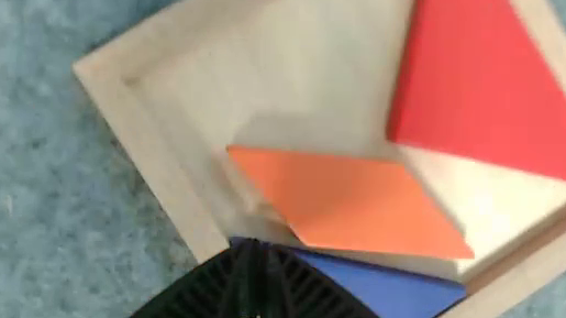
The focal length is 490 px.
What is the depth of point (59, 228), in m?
0.137
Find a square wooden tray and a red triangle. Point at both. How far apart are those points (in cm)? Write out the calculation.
Square wooden tray: at (279, 54), depth ~ 13.9 cm
Red triangle: at (480, 96), depth ~ 13.7 cm
Offset across the image ~ 5.7 cm
Depth offset = 13.9 - 13.7 = 0.2 cm
Straight-line distance = sqrt(offset across the image**2 + depth offset**2) = sqrt(5.7**2 + 0.2**2) = 5.7 cm
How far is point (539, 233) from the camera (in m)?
0.148
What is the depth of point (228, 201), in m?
0.139
